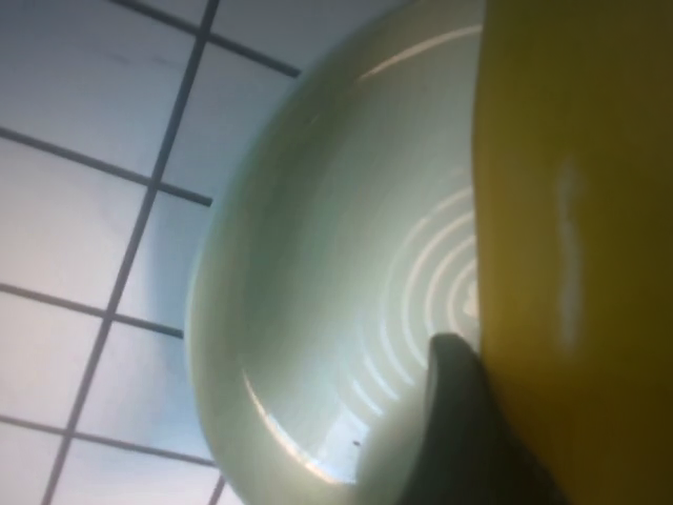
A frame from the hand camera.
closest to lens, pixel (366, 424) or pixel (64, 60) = pixel (64, 60)
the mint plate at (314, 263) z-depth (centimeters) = 18
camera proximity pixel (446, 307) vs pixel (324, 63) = pixel (324, 63)
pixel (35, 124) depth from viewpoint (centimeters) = 16
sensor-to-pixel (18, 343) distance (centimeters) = 18
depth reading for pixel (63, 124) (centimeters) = 16
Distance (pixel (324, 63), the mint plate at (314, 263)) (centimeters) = 5
